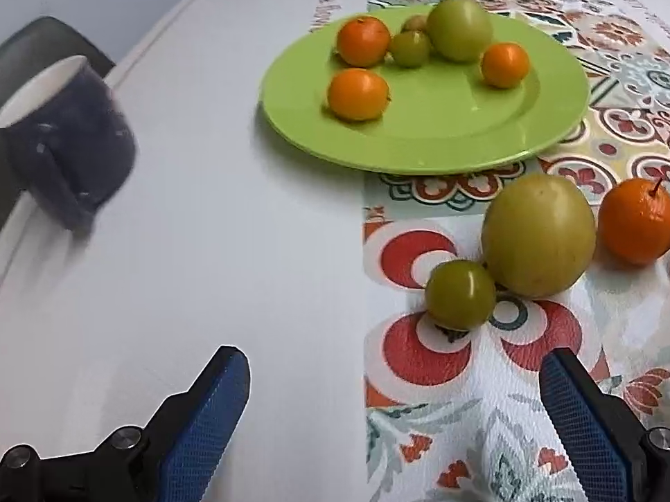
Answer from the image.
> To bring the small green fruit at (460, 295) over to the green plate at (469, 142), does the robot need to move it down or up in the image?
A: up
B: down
A: up
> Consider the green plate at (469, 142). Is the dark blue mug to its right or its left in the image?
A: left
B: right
A: left
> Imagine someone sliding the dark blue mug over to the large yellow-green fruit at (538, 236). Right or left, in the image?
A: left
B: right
B: right
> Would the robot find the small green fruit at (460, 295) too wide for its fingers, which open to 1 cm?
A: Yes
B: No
A: Yes
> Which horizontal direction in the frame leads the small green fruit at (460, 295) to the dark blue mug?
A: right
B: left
B: left
